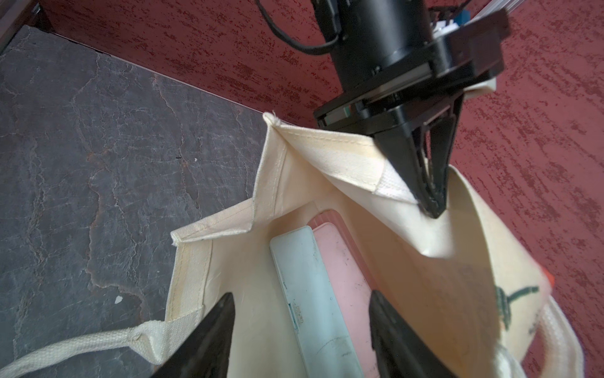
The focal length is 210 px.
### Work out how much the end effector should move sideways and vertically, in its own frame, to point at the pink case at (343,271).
right by 6.4 centimetres, down by 15.8 centimetres

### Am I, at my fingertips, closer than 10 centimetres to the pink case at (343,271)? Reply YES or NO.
NO

